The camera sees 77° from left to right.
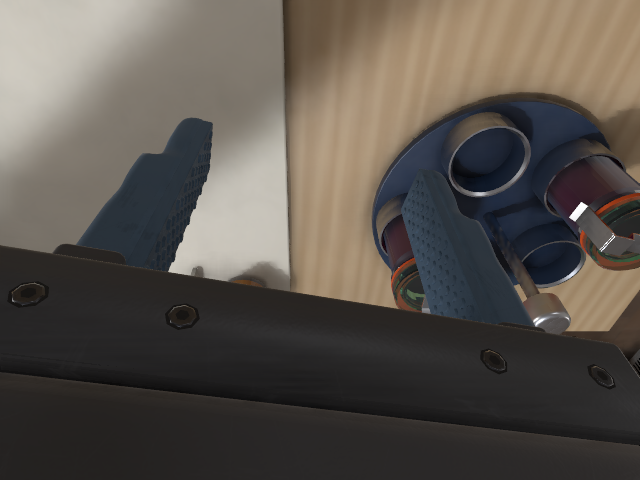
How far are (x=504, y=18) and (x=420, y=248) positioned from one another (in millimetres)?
242

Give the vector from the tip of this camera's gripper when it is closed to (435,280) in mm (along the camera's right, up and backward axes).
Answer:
(37, -39, 30)

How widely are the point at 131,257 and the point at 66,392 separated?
0.040 m

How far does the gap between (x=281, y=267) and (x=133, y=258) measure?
34.5 cm

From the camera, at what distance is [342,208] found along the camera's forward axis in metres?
0.391

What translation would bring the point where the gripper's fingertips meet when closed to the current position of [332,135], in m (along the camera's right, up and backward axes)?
(0.013, 0.062, -0.192)

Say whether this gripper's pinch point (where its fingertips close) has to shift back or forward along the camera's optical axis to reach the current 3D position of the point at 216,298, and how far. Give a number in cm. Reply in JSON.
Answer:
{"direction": "back", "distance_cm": 8.7}

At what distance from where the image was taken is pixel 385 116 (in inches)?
13.09

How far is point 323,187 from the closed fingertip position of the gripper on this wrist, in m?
0.226

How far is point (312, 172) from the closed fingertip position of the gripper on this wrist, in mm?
218

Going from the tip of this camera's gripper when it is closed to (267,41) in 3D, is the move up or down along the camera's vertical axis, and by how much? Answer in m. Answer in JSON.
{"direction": "up", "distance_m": 0.115}

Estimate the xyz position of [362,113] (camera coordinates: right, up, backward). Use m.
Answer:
(0.035, 0.104, -0.331)

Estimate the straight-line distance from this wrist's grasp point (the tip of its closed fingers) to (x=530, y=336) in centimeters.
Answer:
9.7

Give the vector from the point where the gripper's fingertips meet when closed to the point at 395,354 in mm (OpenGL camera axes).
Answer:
(14, -44, 87)

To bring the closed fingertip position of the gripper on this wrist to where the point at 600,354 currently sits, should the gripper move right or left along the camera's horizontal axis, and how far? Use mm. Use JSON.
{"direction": "right", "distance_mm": 54}

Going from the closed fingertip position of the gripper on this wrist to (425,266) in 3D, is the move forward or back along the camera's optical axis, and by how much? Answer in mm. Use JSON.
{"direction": "back", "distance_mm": 21}

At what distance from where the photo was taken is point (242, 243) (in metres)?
0.405

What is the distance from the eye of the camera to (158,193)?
0.328 feet

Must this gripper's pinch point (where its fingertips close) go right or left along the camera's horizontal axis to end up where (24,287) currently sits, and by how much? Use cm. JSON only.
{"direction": "left", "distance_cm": 3.9}

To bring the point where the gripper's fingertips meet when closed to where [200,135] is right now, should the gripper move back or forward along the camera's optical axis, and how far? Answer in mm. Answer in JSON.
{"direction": "back", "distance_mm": 22}
